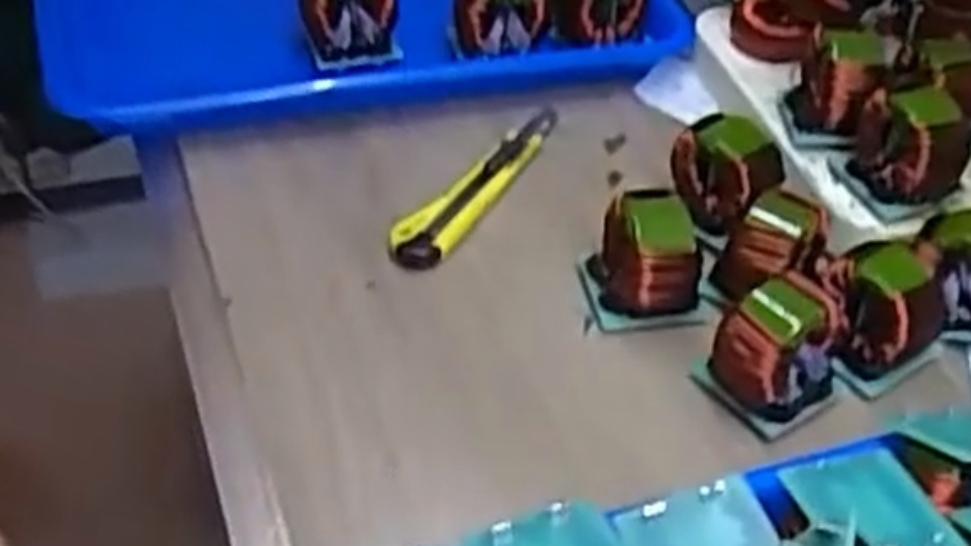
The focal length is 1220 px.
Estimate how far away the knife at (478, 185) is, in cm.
58.1
